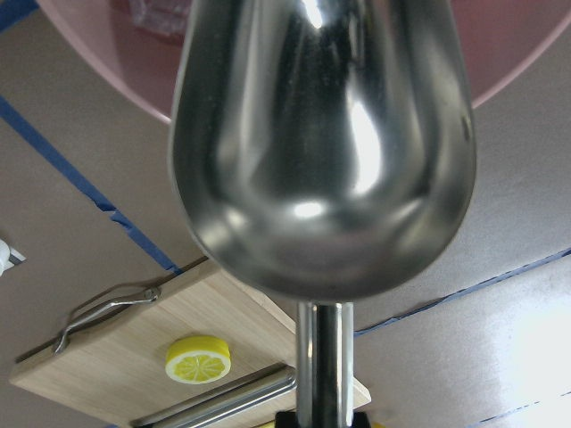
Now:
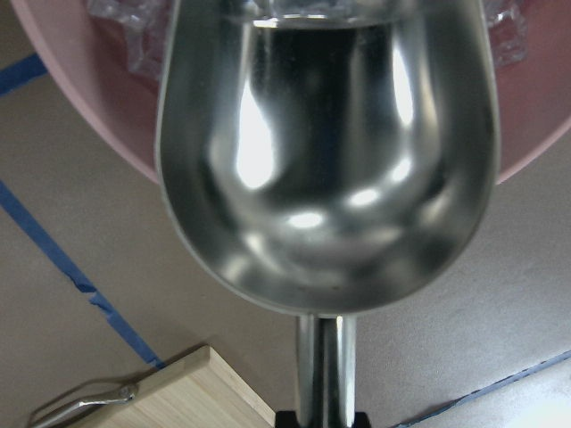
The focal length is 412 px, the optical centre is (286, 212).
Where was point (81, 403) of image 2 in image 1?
[112, 303]
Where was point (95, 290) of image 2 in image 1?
[114, 208]
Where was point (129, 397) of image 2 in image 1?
[153, 298]
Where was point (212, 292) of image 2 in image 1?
hidden
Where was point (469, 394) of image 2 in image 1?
[455, 293]
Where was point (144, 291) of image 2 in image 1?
[159, 208]
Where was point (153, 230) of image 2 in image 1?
[162, 154]
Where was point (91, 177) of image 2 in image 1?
[100, 106]
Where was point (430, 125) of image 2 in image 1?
moved
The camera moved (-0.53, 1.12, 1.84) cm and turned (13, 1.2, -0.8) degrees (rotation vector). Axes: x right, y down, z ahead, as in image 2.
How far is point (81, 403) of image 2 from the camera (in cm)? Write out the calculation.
Match in image 1: (112, 303)
Lens distortion: small
With the camera's turn undone = (112, 303) rotated by (-13, -1.2, 0.8) degrees = (85, 407)
Parallax in x = 85 - 81 = 4 px, too small to triangulate
Depth: about 29.5 cm
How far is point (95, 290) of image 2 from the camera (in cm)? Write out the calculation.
Match in image 1: (114, 208)
Lens distortion: small
With the camera's turn undone = (114, 208) rotated by (-13, -1.2, 0.8) degrees = (99, 301)
Parallax in y = 301 - 290 = 11 px
Pixels from centre = 301 - 212 = 89 px
Depth = (focal length * move down - pixels from centre * move ahead) / parallax = (412 * 1.12 - 89 * 1.84) / 11 = (461.44 - 163.76) / 11 = 297.68 / 11 = 27.1 cm
